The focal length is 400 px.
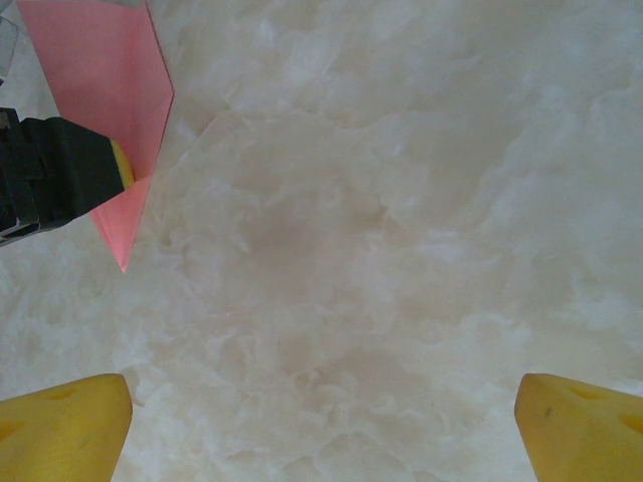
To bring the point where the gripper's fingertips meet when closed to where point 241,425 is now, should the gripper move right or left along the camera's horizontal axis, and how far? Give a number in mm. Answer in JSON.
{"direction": "left", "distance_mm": 46}

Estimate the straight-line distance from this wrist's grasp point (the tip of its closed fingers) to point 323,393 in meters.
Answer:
0.110

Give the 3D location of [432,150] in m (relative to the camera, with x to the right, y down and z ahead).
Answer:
(0.051, -0.043, 0.180)

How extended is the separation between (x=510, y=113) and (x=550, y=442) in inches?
5.15

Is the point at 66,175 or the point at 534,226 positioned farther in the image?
the point at 66,175

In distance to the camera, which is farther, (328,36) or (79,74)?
(79,74)

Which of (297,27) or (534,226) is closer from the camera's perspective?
(534,226)

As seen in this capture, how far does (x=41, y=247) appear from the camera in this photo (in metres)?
0.359

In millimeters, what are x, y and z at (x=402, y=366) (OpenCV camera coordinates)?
(36, 54, 177)

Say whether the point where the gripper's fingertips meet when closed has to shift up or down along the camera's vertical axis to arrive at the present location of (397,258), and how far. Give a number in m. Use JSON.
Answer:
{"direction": "up", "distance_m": 0.029}

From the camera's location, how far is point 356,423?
0.610ft

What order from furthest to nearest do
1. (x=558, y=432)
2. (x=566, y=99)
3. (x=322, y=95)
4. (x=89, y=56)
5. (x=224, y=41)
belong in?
(x=89, y=56), (x=224, y=41), (x=322, y=95), (x=566, y=99), (x=558, y=432)

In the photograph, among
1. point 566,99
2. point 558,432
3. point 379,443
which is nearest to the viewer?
point 558,432

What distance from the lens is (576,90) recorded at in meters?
0.153

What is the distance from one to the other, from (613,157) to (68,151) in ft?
0.894

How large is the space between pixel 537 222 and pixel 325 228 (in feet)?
0.320

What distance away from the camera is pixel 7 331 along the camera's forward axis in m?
0.378

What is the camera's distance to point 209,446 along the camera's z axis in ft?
0.760

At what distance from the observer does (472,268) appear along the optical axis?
0.545ft

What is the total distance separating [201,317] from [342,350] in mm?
99

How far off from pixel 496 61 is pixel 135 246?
0.837ft

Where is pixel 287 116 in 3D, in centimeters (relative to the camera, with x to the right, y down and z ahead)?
(-1.9, -7.3, 22.5)

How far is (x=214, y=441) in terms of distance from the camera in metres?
0.230

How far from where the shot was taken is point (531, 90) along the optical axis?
0.161 metres

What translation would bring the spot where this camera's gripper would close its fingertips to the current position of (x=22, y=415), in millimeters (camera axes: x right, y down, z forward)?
(-54, -5, -23)

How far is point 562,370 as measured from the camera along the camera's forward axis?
14.6 cm

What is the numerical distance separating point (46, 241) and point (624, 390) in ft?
1.384
